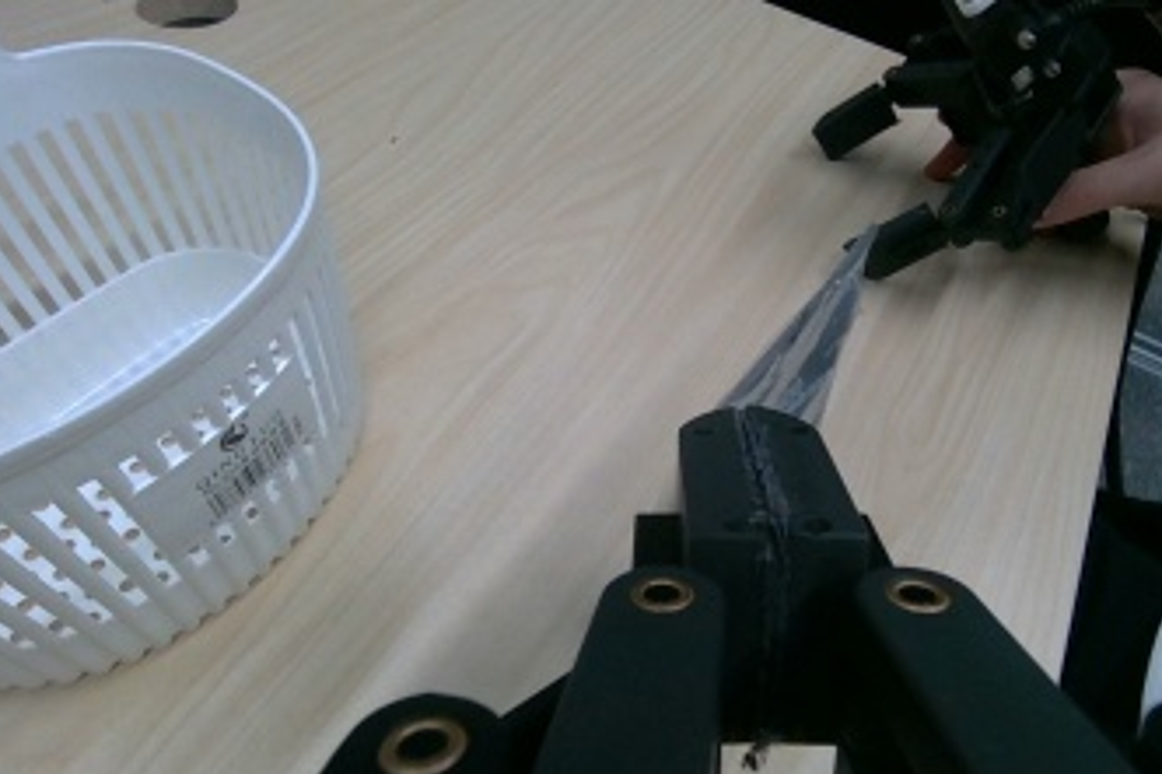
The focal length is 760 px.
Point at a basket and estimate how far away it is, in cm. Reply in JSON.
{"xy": [148, 383], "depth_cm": 14.8}
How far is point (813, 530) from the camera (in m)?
0.085
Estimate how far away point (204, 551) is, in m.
0.195
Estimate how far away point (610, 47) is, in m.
0.448
